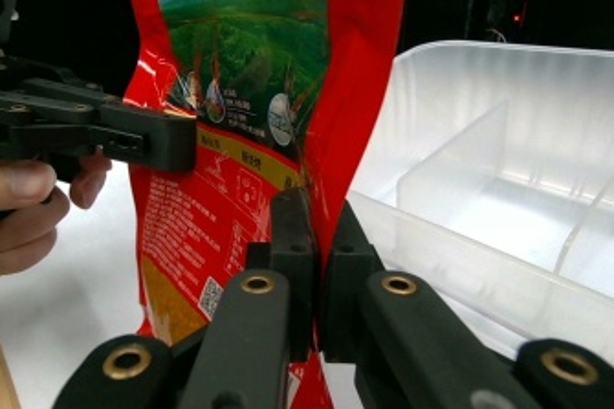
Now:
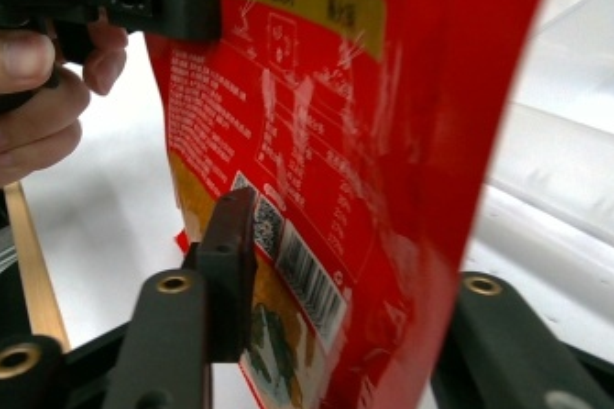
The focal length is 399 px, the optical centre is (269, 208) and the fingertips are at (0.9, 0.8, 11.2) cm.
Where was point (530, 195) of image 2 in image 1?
[435, 282]
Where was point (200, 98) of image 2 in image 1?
[173, 213]
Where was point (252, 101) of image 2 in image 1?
[221, 223]
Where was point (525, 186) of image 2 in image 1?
[431, 275]
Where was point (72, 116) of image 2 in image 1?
[51, 224]
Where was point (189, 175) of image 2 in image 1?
[161, 276]
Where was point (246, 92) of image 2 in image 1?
[216, 215]
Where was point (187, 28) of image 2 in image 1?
[169, 163]
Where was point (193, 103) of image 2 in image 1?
[166, 217]
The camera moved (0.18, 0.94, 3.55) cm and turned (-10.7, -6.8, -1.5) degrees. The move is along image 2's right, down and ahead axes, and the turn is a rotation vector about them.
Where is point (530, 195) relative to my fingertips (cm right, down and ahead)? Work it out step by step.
Match in image 1: (435, 282)
Lens distortion: small
With the camera's turn undone = (435, 282) rotated by (10.7, 6.8, 1.5) degrees = (489, 214)
Disparity in x = 489 − 530 = -41 px
Pixels from centre = 489 − 269 = 220 px
Depth = (focal length × move right − pixels from centre × move ahead) ÷ disparity = (399 × 0.18 − 220 × 3.55) ÷ (-41) = (71.82 − 781) ÷ (-41) = -709.18 ÷ (-41) = 17.3 cm
Right of the camera = (x − centre x) × depth ÷ focal length = (530 − 269) × 17.3 ÷ 399 = 11.3 cm
Down from the camera = (y − centre y) × depth ÷ focal length = (195 − 208) × 17.3 ÷ 399 = -0.6 cm
From the fingertips = (right, down, depth) − fingertips = (11.3, -0.6, 17.3) − (0.9, 0.8, 11.2) = (10.4, -1.4, 6.1) cm
Would the fingertips close on that exact spot? no
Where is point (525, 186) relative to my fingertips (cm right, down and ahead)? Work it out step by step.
Match in image 1: (431, 275)
Lens distortion: small
With the camera's turn undone = (431, 275) rotated by (10.7, 6.8, 1.5) degrees = (485, 206)
Disparity in x = 485 − 525 = -40 px
Pixels from centre = 485 − 269 = 216 px
Depth = (focal length × move right − pixels from centre × move ahead) ÷ disparity = (399 × 0.18 − 216 × 3.55) ÷ (-40) = (71.82 − 766.8) ÷ (-40) = -694.98 ÷ (-40) = 17.4 cm
Right of the camera = (x − centre x) × depth ÷ focal length = (525 − 269) × 17.4 ÷ 399 = 11.2 cm
Down from the camera = (y − centre y) × depth ÷ focal length = (186 − 208) × 17.4 ÷ 399 = -1.0 cm
From the fingertips = (right, down, depth) − fingertips = (11.2, -1.0, 17.4) − (0.9, 0.8, 11.2) = (10.3, -1.8, 6.2) cm
Would the fingertips close on that exact spot? no
